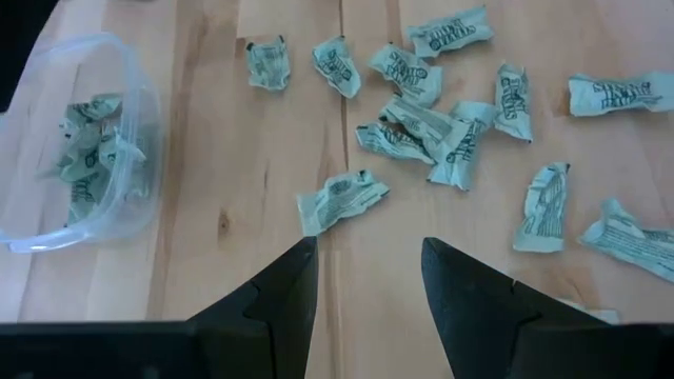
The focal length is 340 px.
To line the gripper up with the container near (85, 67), it should move 0.229 metres left and 0.058 metres up.
The lateral offset of the green packet near (448, 33) from the gripper fingertips is 0.064 metres right.
Along the tool axis, the green packet near (448, 33) sits beyond the tool tip by 0.161 metres.
Aligning the fingers with the green packet near (448, 33), as seen in the wrist camera, takes a vertical move of 0.079 metres up.
